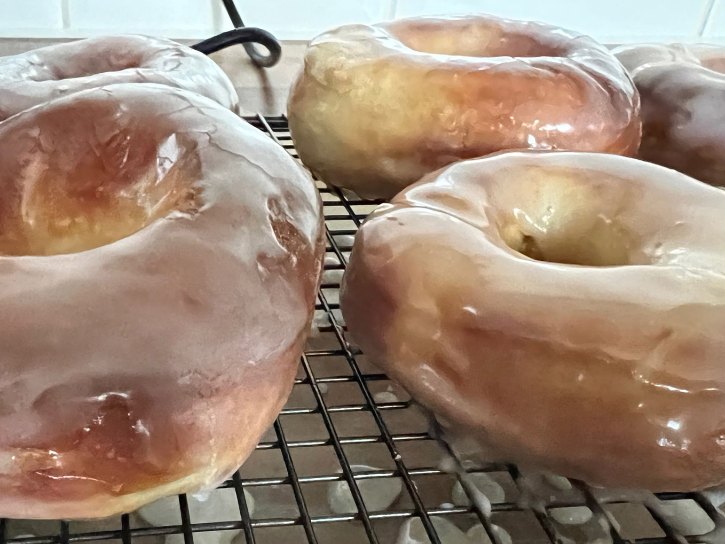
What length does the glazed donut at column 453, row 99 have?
Somewhere around 93 mm.

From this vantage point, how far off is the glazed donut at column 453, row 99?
Around 268 mm.

